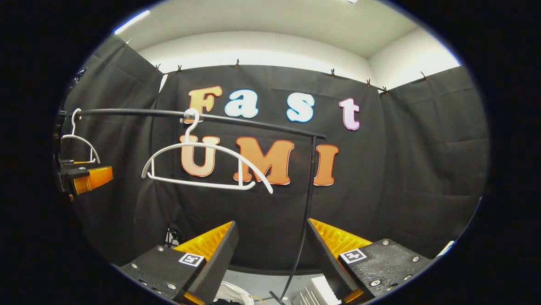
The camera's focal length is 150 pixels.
Of pixel [338, 74] and pixel [291, 263], the camera is farther from pixel [338, 74].
The segment joining pixel [338, 74] and pixel [257, 192] has a length of one hundred thirty-two centimetres.
In this image, the depth of pixel [295, 53] is roughly one hundred seventeen centimetres.
The depth of pixel [153, 138] is ninety-four centimetres.
The range from the camera to pixel [257, 192] is ninety-five centimetres.
